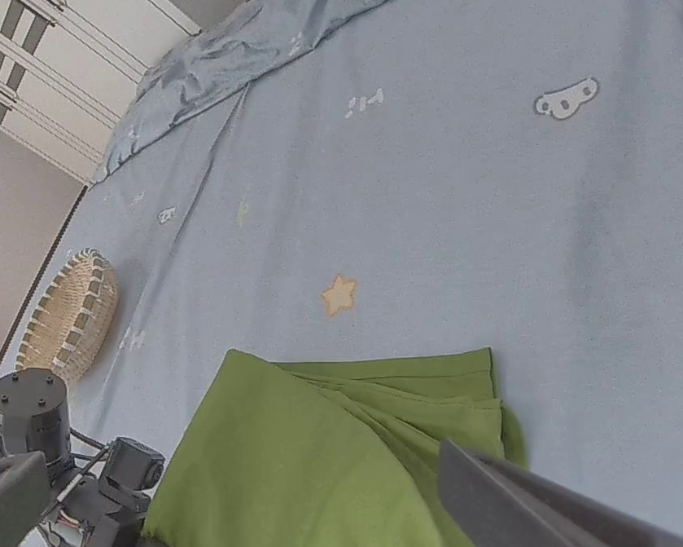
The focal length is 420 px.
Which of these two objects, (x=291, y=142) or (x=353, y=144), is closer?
(x=353, y=144)

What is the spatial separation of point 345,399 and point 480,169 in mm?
201

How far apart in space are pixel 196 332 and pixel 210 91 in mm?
602

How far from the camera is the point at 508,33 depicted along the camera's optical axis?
37.8 centimetres

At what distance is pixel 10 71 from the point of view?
147.2 centimetres

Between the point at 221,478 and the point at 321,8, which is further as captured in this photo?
the point at 321,8

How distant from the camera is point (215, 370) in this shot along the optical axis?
404 millimetres

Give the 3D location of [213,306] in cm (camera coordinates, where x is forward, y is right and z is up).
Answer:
(46.3, -14.3, -3.8)

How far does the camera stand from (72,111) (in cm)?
171.2

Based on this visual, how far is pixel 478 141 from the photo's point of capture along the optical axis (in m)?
0.345

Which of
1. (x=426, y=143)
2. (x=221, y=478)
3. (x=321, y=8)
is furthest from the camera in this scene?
(x=321, y=8)

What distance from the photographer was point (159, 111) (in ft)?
3.073

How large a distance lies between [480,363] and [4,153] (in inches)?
156.70

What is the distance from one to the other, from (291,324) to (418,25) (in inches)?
15.43

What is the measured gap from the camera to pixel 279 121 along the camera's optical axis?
58.3 cm

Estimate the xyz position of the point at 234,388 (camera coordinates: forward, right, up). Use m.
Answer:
(0.315, -0.080, -0.090)

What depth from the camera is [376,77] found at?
0.483 metres

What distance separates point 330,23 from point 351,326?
512 mm

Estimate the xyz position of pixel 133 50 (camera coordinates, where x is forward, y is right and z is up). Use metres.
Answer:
(1.354, -0.763, 0.860)

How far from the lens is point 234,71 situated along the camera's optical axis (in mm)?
764

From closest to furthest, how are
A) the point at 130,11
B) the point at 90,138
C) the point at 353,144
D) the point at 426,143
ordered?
the point at 426,143 → the point at 353,144 → the point at 130,11 → the point at 90,138

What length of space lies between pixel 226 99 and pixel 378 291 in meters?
0.634

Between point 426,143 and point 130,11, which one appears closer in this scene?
point 426,143
